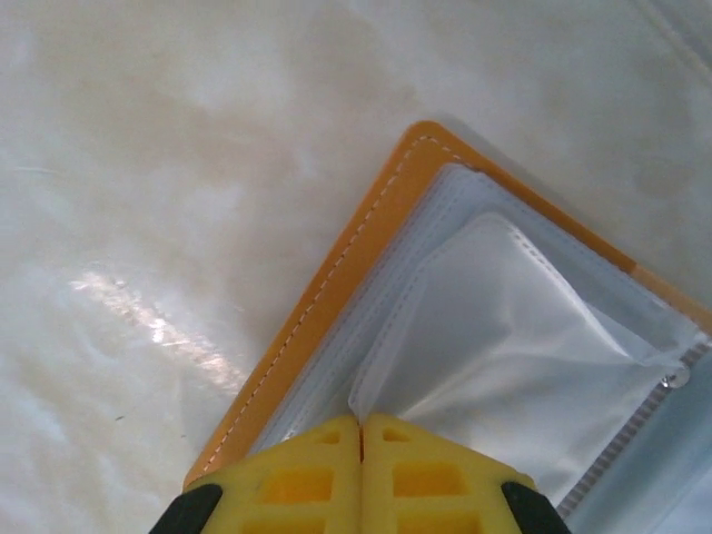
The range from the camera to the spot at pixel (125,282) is 104mm.
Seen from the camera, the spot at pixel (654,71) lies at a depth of 96mm.
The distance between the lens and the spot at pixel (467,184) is 97mm.
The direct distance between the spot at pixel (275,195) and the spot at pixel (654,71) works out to 89mm.
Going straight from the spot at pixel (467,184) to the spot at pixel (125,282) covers 83mm.
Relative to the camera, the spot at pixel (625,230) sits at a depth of 100mm.
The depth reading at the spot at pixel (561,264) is 98mm.
